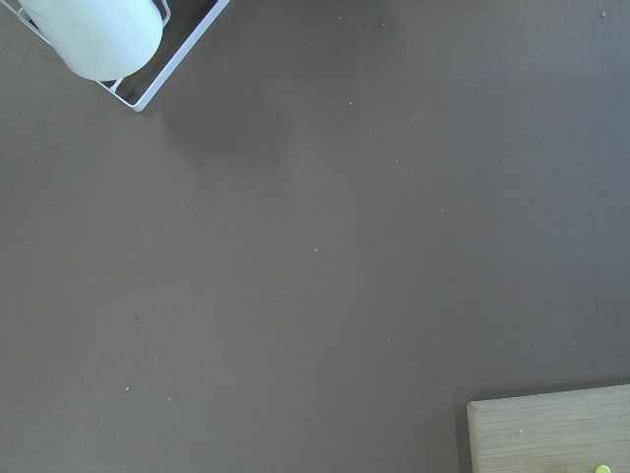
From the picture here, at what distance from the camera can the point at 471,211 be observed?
0.41 meters

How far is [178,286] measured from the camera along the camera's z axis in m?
0.40

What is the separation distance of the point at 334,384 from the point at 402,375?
0.06 metres

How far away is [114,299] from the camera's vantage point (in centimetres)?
40.1

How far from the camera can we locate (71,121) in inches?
15.86

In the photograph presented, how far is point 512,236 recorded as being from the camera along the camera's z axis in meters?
0.41

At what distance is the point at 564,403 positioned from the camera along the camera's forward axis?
0.40 meters

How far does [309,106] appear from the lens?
407 millimetres

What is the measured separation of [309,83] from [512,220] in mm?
218

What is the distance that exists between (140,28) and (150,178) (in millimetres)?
137

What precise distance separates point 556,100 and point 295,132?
0.777ft

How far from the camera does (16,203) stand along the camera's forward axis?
0.40 m

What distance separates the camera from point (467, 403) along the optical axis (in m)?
0.41

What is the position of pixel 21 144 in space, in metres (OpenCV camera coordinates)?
(-0.259, -0.083, 0.402)

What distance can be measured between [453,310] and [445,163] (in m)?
0.13

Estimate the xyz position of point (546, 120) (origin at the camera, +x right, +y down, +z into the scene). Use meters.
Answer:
(0.208, -0.107, 0.411)

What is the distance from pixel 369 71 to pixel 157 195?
0.717 feet

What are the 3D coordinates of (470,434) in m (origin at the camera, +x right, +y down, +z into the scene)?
(0.136, 0.172, 0.403)
